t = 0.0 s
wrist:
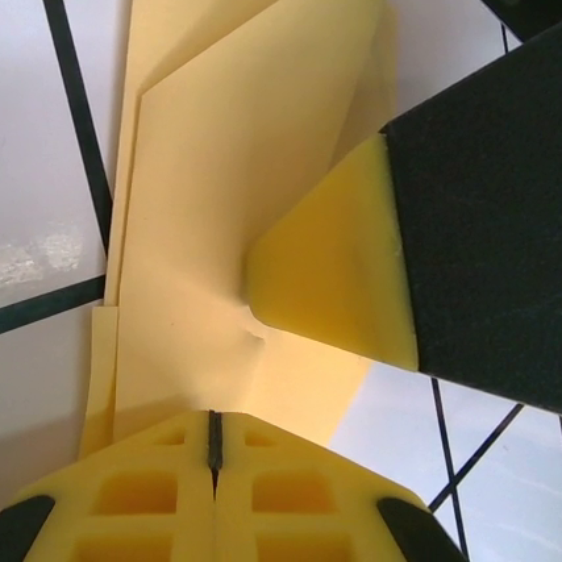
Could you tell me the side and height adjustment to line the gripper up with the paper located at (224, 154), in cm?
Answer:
0.2 to the right, 4.0 up
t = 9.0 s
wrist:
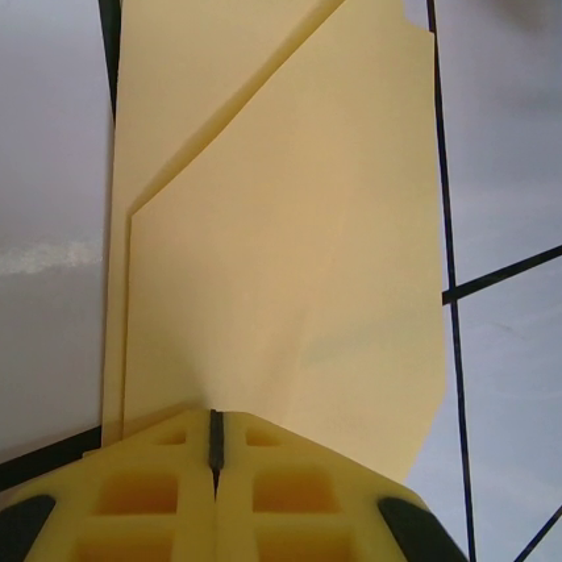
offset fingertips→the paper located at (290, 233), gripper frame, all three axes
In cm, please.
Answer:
1.6 to the right, 2.6 up, 3.2 forward
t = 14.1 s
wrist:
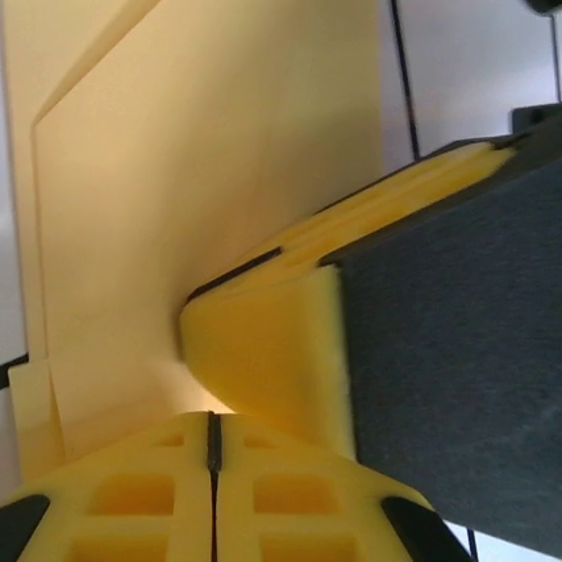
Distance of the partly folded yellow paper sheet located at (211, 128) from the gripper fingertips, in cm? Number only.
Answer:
6.0
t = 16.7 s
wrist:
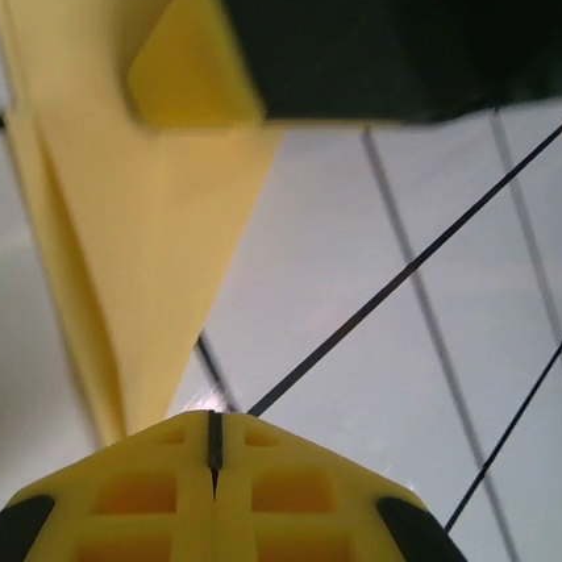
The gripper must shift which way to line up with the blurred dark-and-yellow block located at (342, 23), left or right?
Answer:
right
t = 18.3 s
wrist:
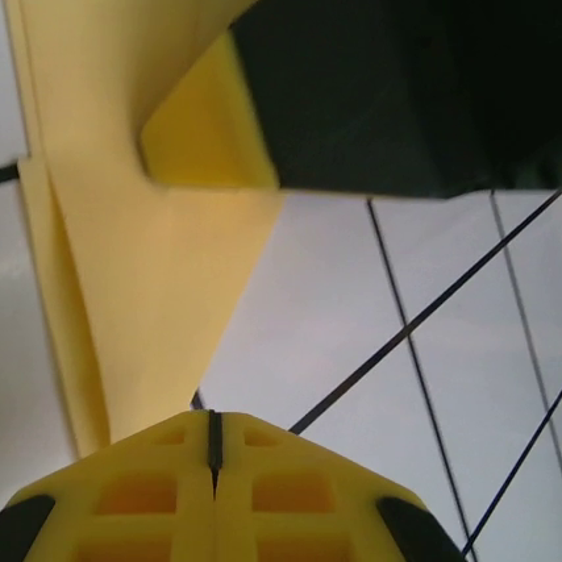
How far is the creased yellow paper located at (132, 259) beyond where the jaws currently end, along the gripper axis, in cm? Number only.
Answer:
4.8
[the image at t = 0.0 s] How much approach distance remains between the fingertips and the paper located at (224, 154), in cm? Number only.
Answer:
4.3
